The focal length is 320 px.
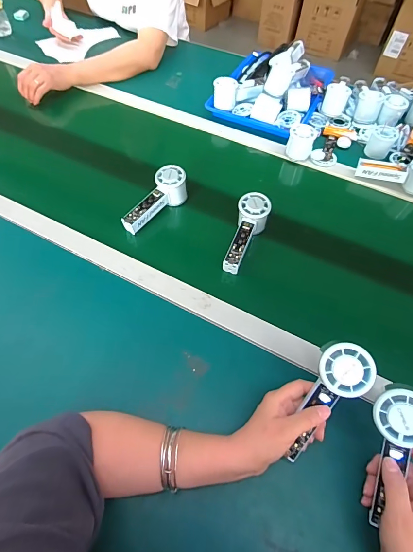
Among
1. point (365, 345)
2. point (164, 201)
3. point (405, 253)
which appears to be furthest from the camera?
point (365, 345)

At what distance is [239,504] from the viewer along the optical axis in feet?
1.253

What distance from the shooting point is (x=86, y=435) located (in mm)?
340

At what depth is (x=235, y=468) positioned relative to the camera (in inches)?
14.29

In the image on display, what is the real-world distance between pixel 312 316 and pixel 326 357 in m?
0.728

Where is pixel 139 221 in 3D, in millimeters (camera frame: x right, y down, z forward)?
(-123, -101, 593)

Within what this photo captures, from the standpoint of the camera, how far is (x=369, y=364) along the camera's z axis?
35.1 centimetres

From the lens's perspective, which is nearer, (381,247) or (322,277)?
(381,247)

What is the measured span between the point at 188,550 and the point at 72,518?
179 mm

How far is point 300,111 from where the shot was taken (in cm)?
78.7

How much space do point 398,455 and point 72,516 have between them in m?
0.329

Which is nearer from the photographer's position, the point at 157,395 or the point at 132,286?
the point at 157,395

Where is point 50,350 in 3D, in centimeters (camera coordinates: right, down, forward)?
(-24.0, 11.4, 49.3)

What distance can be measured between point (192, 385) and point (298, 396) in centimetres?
14.6

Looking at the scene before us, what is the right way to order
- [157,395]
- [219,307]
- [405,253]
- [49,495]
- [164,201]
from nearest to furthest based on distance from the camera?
[49,495] < [157,395] < [219,307] < [164,201] < [405,253]

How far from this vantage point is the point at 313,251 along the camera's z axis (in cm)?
97.3

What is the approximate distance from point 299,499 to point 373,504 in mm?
82

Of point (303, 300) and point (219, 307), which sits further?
point (303, 300)

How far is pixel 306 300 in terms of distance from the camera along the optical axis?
1.058 meters

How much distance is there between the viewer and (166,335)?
49.7cm

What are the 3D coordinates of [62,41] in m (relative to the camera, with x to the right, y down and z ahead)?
(-0.443, -0.723, 0.990)

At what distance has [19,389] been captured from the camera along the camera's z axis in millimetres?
463

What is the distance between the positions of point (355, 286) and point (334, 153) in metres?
0.403
